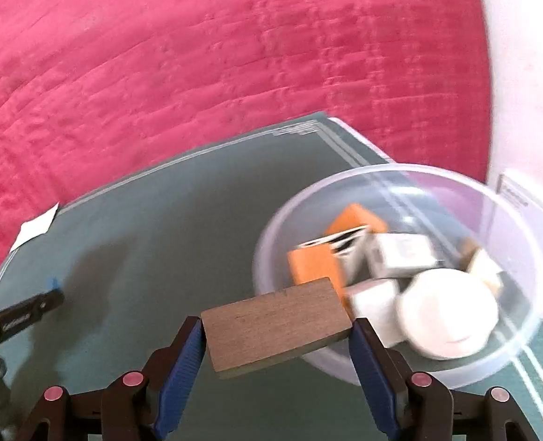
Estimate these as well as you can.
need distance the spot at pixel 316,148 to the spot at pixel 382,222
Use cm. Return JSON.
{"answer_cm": 21.7}
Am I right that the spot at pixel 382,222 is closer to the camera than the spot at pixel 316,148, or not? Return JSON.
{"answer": true}
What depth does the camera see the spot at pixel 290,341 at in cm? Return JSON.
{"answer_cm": 10.7}
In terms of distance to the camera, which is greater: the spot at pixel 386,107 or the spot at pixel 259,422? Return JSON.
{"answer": "spot at pixel 386,107"}
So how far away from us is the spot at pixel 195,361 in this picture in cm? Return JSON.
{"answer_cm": 9.9}
